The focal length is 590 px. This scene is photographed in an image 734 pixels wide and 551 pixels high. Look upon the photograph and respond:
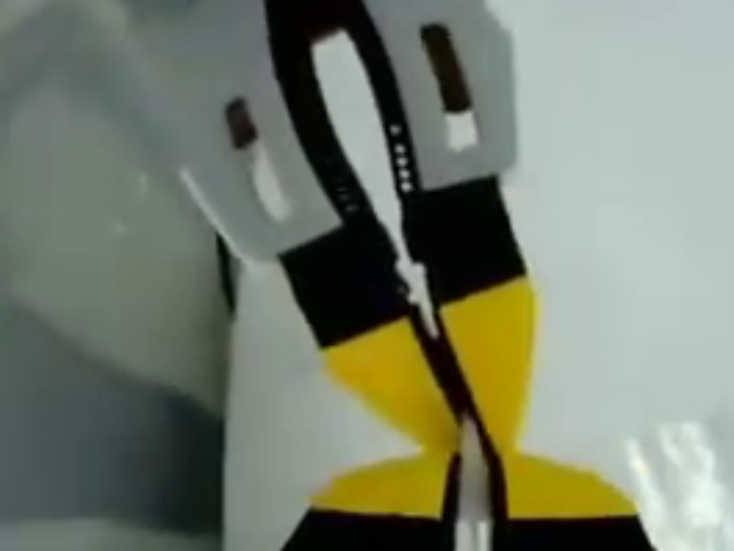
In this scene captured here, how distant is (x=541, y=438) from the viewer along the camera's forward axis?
9.18 inches

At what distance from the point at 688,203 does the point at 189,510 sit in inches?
11.99

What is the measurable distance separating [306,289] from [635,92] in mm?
330

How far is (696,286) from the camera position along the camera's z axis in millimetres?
263

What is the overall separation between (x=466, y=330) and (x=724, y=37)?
44.1 cm

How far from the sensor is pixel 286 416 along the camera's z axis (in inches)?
10.11

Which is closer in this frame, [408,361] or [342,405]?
[408,361]

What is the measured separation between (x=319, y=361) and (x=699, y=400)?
0.173 metres

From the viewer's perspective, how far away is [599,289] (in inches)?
10.76

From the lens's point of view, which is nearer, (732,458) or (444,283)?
(444,283)

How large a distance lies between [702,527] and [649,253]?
148mm

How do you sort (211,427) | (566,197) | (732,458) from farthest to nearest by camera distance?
1. (566,197)
2. (211,427)
3. (732,458)

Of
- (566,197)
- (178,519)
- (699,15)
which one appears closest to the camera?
(178,519)

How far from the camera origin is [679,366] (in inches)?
9.43

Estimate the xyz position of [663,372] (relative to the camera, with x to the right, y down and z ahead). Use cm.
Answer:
(13.1, 4.9, 24.0)

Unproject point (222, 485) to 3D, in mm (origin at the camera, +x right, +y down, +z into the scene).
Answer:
(-65, 93, 240)

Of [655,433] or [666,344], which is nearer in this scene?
[655,433]

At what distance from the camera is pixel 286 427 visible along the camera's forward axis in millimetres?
253

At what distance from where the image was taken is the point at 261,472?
24.1cm

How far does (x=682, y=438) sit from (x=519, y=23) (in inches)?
14.19

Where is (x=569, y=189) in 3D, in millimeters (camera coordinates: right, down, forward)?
(115, -48, 318)

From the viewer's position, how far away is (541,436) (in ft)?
0.766

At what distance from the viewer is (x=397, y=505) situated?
0.092 meters
